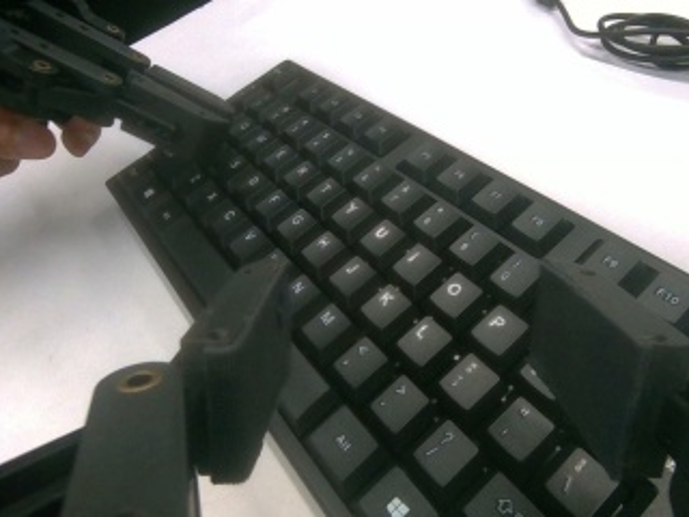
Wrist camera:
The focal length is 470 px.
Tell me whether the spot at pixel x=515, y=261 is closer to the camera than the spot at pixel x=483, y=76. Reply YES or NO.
YES.
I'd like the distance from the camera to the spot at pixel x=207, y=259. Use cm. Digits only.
19.9
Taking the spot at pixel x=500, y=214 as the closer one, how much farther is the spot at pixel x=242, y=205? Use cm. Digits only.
4.9
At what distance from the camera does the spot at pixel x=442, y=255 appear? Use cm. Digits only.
17.0
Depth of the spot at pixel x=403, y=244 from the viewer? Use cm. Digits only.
17.4
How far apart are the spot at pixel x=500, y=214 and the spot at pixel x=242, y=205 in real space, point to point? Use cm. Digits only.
11.5
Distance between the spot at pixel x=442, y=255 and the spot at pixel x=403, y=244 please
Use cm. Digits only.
1.5
